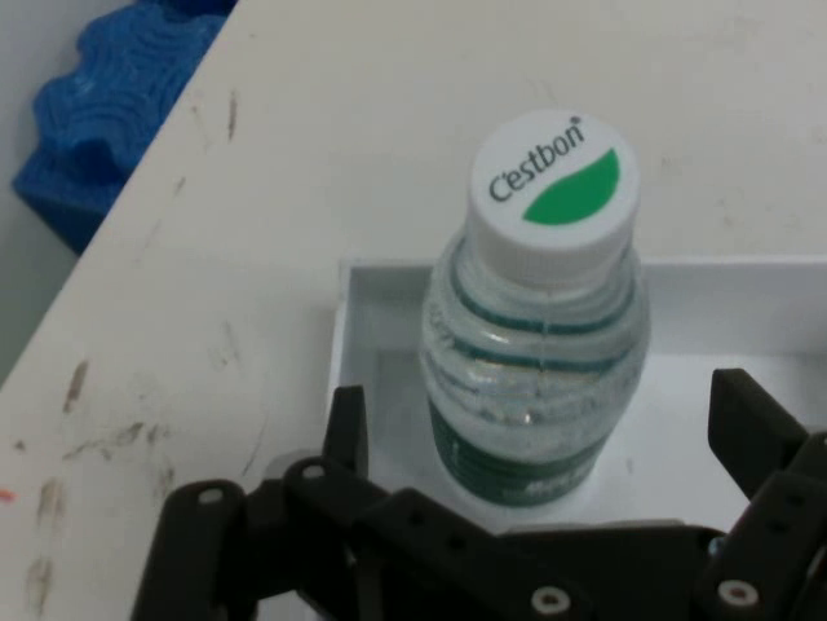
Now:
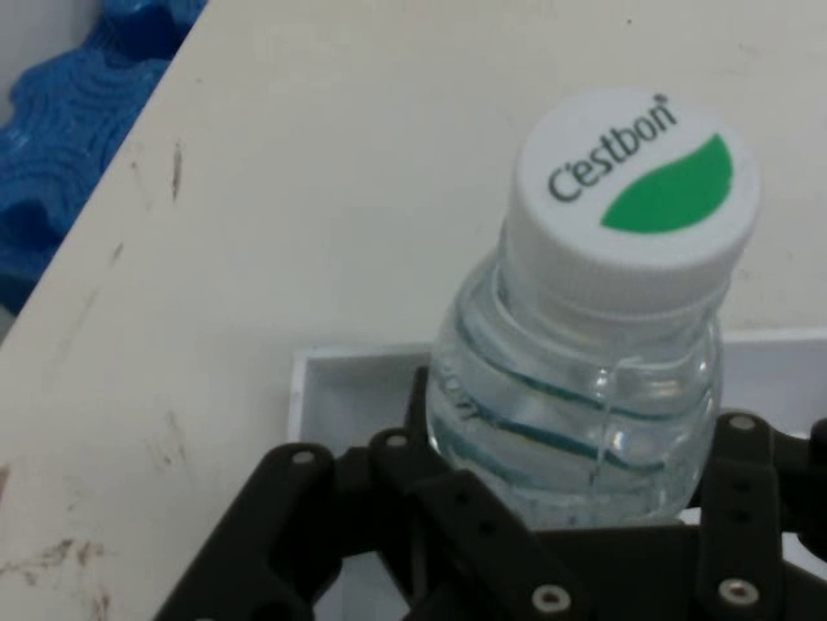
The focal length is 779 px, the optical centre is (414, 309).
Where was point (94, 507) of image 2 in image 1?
[161, 398]
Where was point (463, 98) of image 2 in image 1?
[490, 59]
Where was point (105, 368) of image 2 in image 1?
[170, 283]
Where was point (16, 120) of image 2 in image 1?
[82, 67]
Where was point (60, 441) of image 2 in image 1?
[131, 343]
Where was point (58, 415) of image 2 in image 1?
[130, 321]
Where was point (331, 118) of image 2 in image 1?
[370, 73]
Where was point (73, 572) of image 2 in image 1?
[143, 449]
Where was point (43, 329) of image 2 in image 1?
[115, 248]
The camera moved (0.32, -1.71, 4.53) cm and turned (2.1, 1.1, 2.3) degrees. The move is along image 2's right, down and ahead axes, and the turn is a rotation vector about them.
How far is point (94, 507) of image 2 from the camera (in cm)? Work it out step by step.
In image 1: (161, 398)
Lens distortion: small
With the camera's turn undone = (161, 398) rotated by (-2.1, -1.1, -2.3) degrees = (147, 438)
Parallax in y = 438 − 507 = -69 px
Pixels from centre = 438 − 309 = 129 px
Depth = (focal length × move down − pixels from centre × move ahead) ÷ parallax = (779 × (-1.71) − 129 × 4.53) ÷ (-69) = (-1332.09 − 584.37) ÷ (-69) = -1916.46 ÷ (-69) = 27.8 cm
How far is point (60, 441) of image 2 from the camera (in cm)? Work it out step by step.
In image 1: (131, 343)
Lens distortion: small
With the camera's turn undone = (131, 343) rotated by (-2.1, -1.1, -2.3) degrees = (115, 384)
Parallax in y = 384 − 441 = -57 px
Pixels from centre = 384 − 309 = 75 px
Depth = (focal length × move down − pixels from centre × move ahead) ÷ parallax = (779 × (-1.71) − 75 × 4.53) ÷ (-57) = (-1332.09 − 339.75) ÷ (-57) = -1671.84 ÷ (-57) = 29.3 cm
